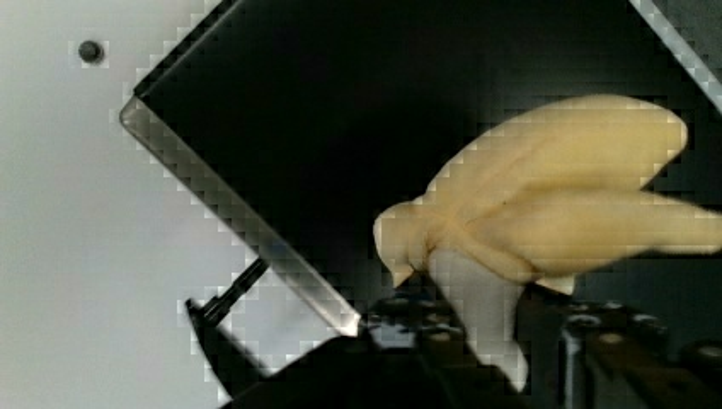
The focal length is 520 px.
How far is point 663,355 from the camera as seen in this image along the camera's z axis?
4.30 inches

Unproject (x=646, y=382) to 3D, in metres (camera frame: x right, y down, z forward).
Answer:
(0.047, 0.031, 0.089)

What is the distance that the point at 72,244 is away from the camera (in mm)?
434

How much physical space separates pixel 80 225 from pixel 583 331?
0.422 m

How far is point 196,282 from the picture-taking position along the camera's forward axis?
16.89 inches

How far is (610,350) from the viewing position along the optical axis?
111mm

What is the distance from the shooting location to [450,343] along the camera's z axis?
113 mm

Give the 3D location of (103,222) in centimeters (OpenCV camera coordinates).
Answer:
(-21.8, 2.0, 43.2)

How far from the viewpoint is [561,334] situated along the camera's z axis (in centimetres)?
13.3

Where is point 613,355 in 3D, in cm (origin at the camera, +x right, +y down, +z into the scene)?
(5.1, 3.2, 10.9)

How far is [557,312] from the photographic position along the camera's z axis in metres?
0.137

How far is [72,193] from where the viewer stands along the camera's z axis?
43.3 cm

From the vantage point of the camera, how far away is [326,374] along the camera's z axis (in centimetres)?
9.9

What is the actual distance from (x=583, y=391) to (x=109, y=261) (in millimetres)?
406

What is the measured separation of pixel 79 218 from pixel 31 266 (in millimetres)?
57
